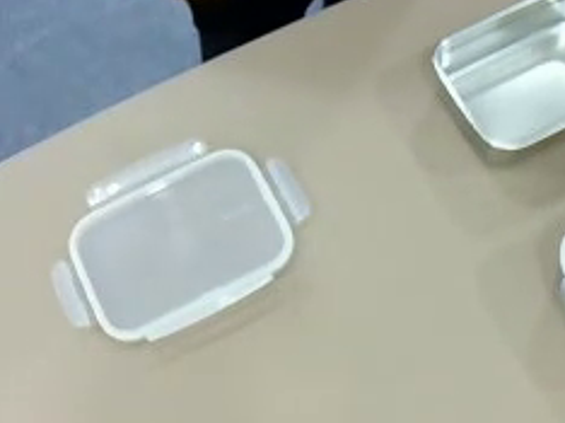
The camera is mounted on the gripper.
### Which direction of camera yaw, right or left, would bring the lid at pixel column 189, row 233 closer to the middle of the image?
left

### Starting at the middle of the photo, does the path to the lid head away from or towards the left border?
towards

